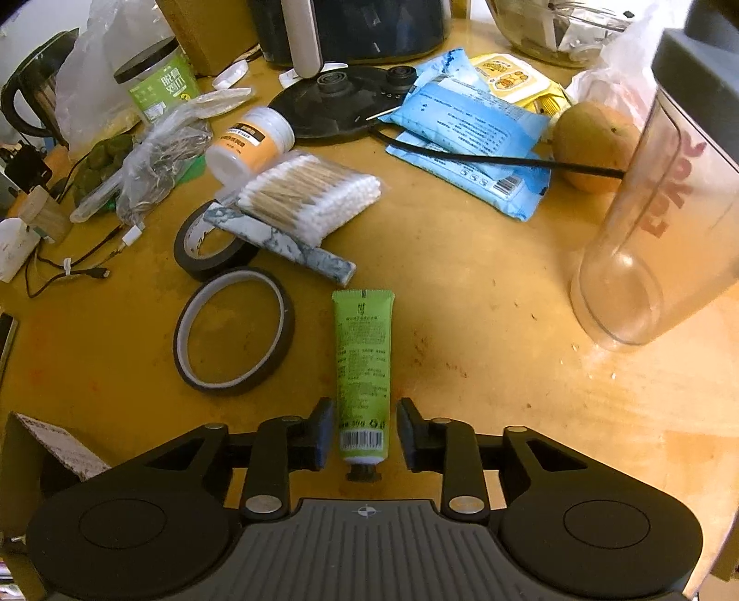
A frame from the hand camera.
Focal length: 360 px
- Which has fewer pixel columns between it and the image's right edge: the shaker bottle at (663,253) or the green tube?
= the shaker bottle
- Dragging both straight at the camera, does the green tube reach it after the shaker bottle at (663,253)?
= yes
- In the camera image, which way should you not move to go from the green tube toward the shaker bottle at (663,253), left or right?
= left
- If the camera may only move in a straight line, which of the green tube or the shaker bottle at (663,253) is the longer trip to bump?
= the green tube
